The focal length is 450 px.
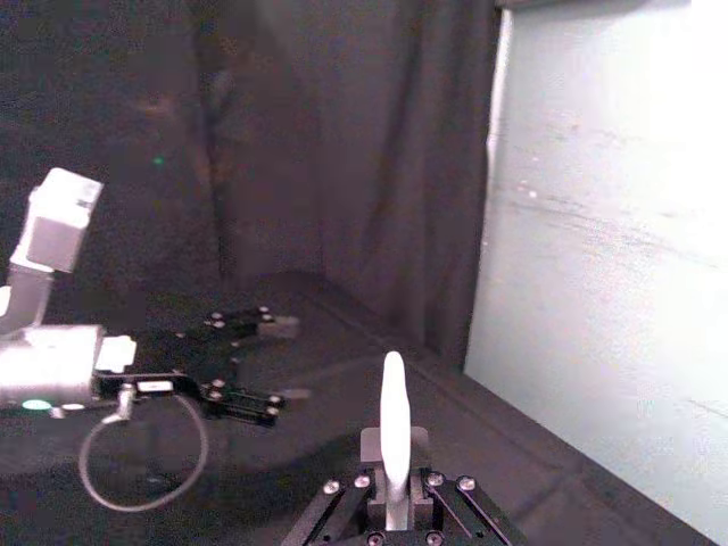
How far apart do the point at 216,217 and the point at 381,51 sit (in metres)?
0.406

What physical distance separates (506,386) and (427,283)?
266 millimetres

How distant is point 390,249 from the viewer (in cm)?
90.2

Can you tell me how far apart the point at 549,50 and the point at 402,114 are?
0.260 meters

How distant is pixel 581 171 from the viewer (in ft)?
2.339

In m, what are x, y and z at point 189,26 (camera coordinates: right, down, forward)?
(-0.257, -0.366, 0.657)

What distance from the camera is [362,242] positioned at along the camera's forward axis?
0.891 metres

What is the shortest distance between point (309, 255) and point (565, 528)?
636 millimetres

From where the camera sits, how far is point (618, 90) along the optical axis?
0.647 meters

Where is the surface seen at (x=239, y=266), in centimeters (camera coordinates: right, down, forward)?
(-23.2, -1.4, 84.0)

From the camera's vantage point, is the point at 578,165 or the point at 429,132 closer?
the point at 578,165

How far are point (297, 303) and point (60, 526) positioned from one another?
449 mm

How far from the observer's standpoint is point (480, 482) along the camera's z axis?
399 mm

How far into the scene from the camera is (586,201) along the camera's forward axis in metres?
0.714

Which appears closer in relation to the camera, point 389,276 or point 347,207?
point 347,207

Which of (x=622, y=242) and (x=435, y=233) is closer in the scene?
(x=622, y=242)

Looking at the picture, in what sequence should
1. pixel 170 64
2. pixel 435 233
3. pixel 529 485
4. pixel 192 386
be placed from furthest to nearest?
1. pixel 435 233
2. pixel 170 64
3. pixel 529 485
4. pixel 192 386

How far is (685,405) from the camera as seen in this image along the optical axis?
0.641m

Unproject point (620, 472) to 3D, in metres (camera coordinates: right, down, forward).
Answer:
(0.430, 0.332, 0.741)

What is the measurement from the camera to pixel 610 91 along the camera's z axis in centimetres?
65.7

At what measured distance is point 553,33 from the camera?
71.3 cm

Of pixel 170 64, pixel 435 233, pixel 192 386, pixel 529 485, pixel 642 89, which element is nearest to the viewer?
pixel 192 386

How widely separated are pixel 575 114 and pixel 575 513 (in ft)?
1.925
